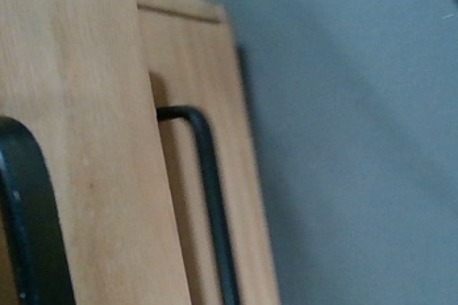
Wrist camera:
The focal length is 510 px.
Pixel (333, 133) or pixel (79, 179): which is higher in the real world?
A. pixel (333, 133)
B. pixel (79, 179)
B. pixel (79, 179)
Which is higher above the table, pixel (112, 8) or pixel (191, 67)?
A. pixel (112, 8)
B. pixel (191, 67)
A. pixel (112, 8)
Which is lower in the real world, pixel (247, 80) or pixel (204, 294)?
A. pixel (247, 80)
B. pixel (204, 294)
A. pixel (247, 80)
